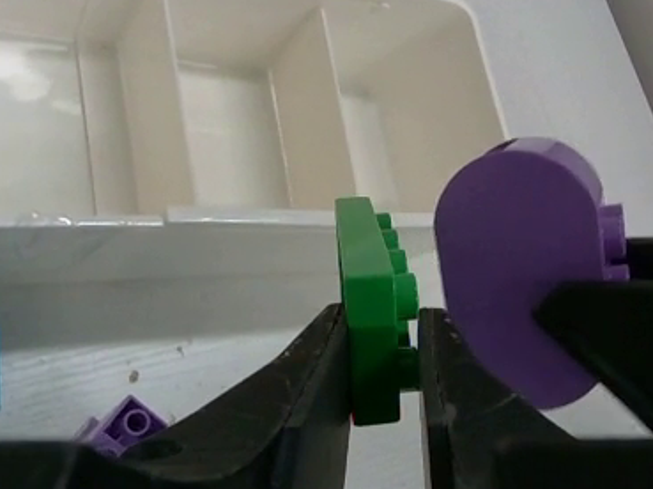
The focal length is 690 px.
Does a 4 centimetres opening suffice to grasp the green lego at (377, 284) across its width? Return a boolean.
true

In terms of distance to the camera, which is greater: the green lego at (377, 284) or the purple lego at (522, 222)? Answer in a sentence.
From the camera's viewpoint, the farther of the green lego at (377, 284) and the purple lego at (522, 222) is the purple lego.

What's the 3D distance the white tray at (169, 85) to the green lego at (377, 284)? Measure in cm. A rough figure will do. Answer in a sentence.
Measured point to point, the white tray at (169, 85) and the green lego at (377, 284) are 21 centimetres apart.

